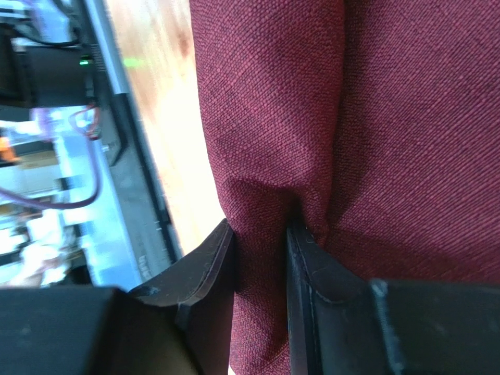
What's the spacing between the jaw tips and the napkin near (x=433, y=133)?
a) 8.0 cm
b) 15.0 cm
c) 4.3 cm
a)
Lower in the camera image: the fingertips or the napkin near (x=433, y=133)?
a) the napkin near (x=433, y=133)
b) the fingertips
b)
